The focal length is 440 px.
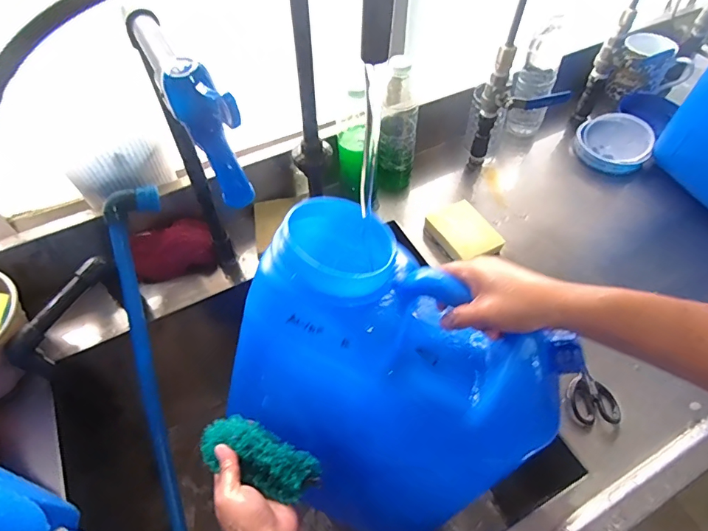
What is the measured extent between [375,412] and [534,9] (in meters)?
1.172

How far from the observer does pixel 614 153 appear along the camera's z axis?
0.773 m

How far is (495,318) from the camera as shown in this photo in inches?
14.87

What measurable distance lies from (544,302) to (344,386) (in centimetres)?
19.5

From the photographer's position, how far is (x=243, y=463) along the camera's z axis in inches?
17.31

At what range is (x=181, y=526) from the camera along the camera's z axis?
0.644 meters

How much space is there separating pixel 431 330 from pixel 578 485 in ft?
0.776

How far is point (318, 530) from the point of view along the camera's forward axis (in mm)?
747

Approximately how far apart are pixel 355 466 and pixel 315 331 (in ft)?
0.597

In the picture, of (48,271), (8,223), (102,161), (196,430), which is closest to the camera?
(102,161)

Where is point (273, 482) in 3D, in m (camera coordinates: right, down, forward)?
(-0.079, 0.212, 0.432)

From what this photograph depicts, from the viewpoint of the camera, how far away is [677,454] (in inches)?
19.33

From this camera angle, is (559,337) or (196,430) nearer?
(559,337)

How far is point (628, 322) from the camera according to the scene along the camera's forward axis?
35.1 cm

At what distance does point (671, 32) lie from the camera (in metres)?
0.833

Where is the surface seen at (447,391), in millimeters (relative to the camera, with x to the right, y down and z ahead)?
(87, 118, 413)

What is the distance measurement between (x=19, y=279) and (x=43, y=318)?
0.124 m

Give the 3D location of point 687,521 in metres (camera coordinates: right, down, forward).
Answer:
(0.881, 0.677, 1.165)

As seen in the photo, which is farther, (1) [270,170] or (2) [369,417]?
(1) [270,170]

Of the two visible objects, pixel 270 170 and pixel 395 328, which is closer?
pixel 395 328

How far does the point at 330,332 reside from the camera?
40.2 cm

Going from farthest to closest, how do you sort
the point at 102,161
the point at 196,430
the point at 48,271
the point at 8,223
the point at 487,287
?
1. the point at 196,430
2. the point at 8,223
3. the point at 48,271
4. the point at 102,161
5. the point at 487,287

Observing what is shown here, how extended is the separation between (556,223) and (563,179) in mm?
104
